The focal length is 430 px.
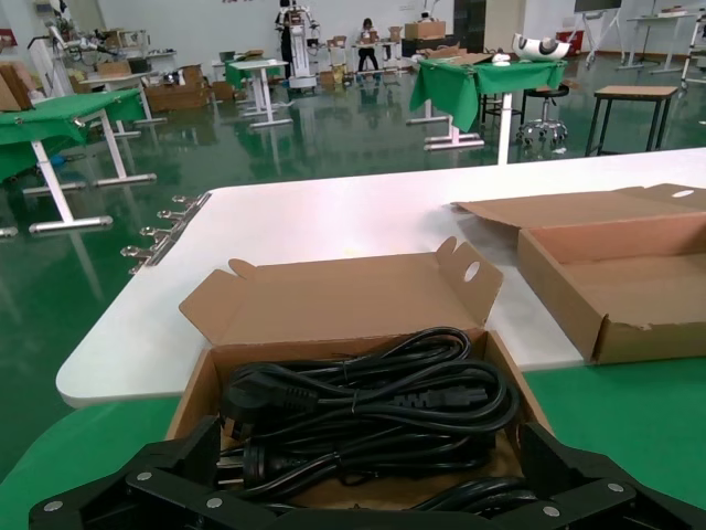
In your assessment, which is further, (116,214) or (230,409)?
(116,214)

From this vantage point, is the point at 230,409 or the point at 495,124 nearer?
the point at 230,409

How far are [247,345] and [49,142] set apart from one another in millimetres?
3052

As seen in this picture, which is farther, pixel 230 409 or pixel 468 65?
pixel 468 65

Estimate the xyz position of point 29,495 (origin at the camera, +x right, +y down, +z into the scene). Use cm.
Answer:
(-23.0, 16.6, 30.7)

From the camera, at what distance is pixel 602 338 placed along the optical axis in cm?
34.8

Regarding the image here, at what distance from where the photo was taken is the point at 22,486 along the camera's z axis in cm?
31.3

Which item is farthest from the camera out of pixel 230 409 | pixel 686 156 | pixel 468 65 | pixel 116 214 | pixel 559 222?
pixel 116 214

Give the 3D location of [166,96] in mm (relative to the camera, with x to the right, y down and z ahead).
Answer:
(-2614, -2357, 6103)

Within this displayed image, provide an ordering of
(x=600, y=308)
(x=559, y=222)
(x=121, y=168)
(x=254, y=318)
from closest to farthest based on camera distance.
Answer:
1. (x=600, y=308)
2. (x=254, y=318)
3. (x=559, y=222)
4. (x=121, y=168)

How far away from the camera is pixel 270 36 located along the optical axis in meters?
6.343

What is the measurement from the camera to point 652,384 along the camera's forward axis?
340mm

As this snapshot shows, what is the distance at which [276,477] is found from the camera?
0.276 metres

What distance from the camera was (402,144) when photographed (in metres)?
4.031

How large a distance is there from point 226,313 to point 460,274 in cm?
23.7

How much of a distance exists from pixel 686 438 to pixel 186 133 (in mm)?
5694

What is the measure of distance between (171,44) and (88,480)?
7264 millimetres

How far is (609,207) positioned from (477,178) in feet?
0.851

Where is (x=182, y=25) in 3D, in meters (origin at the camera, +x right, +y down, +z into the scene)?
(-2.423, -3.422, 6.200)

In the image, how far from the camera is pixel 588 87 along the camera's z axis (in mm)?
5278

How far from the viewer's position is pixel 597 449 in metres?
0.298

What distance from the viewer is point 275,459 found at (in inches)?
11.15

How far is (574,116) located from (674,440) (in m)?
4.732
